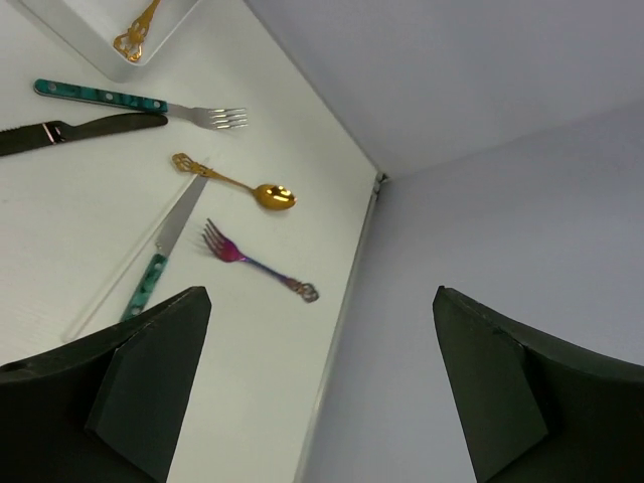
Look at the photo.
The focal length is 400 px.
[request] Would a person facing the camera need to reach to their left to get the teal-handled fork seen at (131, 102)?
[1] no
[2] yes
[reply] 1
[request] Printing this photo line by line beginning at the top, would the teal-handled fork seen at (131, 102) start printing later than the teal-handled knife seen at (165, 252)?
[1] yes
[2] no
[reply] 2
[request] Does a push to the left in the image carry the iridescent fork seen at (252, 263) toward or away from the teal-handled fork seen at (131, 102)?
[1] away from
[2] toward
[reply] 2
[request] Counting everything to the gripper's left as seen by the camera, is the teal-handled knife seen at (165, 252) one of the things counted?
[1] no
[2] yes
[reply] 2
[request] If the black knife seen at (82, 129) and the iridescent fork seen at (252, 263) traded places, would the iridescent fork seen at (252, 263) end up to the left or right of the black knife seen at (82, 129)?
[1] right
[2] left
[reply] 2
